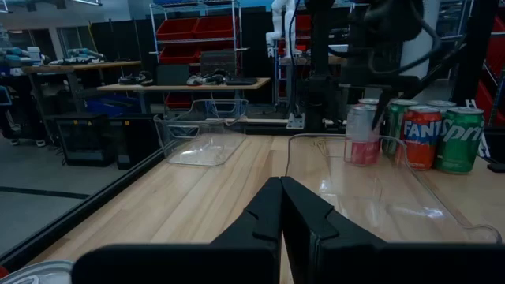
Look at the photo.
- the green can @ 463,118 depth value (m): 0.46
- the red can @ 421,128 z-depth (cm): 48
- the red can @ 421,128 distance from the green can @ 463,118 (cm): 7
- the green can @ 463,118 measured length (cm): 13
